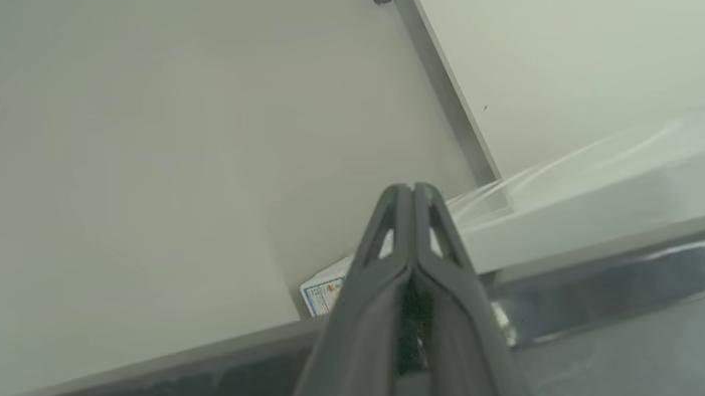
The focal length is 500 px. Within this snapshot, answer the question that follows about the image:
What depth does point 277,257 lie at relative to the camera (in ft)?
2.690

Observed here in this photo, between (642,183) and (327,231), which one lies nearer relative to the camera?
(642,183)

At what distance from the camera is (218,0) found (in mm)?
897

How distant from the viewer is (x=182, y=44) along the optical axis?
0.821 meters

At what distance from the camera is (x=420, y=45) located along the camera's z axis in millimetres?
1259

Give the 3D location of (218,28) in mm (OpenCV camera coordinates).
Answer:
(-240, -303, 877)

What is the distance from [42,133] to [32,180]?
0.208 feet

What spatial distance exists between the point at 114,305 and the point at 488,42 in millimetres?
865

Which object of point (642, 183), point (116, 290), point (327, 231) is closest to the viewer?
point (642, 183)

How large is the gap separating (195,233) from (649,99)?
830 mm

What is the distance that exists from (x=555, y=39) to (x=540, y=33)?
0.036 m

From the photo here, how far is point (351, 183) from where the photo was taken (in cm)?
97.5

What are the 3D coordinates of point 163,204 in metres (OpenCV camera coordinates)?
(-0.263, 0.007, 0.728)

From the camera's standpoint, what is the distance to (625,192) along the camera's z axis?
423mm

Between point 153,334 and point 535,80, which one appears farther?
point 535,80

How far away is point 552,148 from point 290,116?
552 millimetres

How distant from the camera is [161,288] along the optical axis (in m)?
0.694

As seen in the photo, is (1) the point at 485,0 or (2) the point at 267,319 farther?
(1) the point at 485,0

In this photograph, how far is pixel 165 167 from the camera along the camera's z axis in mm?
745

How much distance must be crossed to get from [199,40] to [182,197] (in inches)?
11.18

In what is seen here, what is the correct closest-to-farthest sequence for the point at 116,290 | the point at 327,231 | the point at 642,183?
the point at 642,183, the point at 116,290, the point at 327,231

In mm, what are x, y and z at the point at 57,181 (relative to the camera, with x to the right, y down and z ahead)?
(-364, -23, 649)

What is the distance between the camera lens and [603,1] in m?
0.876
